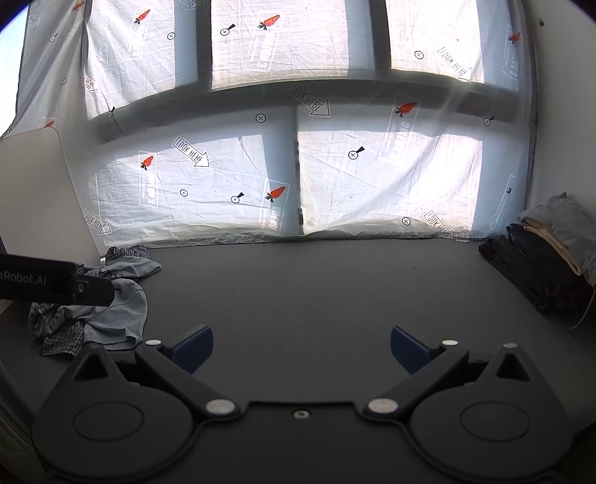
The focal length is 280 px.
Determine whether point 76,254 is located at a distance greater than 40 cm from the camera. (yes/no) Yes.
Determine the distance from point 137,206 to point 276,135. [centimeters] 59.4
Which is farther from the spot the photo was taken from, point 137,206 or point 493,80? point 137,206
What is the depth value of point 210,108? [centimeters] 73.5
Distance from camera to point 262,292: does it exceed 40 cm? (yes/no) Yes.
